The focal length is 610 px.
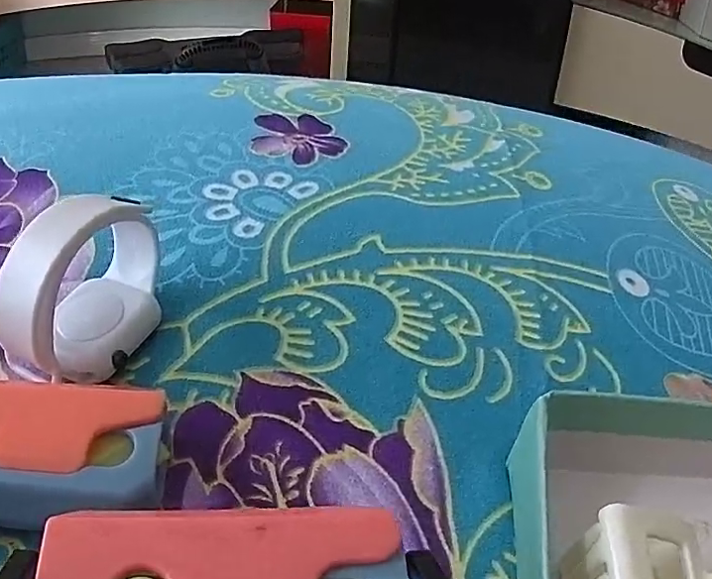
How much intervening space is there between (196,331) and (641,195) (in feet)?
0.748

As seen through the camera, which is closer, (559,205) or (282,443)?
(282,443)

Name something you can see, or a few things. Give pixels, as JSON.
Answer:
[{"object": "white ring-shaped band", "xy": [79, 302]}]

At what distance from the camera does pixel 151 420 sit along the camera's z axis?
0.142 m

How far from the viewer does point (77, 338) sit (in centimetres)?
16.7

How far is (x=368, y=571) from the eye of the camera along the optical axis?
3.97 inches

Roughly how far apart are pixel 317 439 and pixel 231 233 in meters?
0.092

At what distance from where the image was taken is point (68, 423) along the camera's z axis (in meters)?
0.137

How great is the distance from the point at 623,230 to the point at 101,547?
0.247 metres

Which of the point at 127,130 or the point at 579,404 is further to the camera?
the point at 127,130

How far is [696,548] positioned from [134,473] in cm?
14.2

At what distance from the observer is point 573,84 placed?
117.4 cm

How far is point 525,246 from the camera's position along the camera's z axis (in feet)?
0.781

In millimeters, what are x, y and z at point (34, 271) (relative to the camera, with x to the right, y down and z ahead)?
(-85, -7, 146)

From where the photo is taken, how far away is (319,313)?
0.200 metres

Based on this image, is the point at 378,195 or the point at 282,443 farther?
the point at 378,195

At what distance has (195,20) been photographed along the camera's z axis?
1.430 metres

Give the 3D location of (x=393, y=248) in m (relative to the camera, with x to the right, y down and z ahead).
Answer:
(0.014, -0.015, 0.227)
